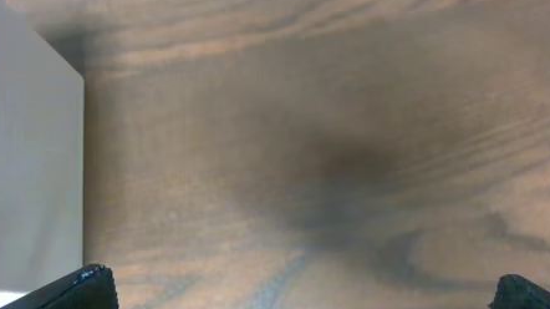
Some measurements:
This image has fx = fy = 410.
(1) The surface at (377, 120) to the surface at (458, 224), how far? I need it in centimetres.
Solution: 9.7
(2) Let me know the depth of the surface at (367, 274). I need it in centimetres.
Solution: 26.8
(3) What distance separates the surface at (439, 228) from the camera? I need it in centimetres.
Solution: 27.2
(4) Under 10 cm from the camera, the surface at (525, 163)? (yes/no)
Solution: no
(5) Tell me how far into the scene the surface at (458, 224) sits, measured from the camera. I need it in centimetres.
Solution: 27.1
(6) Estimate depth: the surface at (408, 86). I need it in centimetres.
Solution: 31.6
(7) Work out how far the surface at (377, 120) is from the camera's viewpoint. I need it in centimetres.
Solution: 30.9
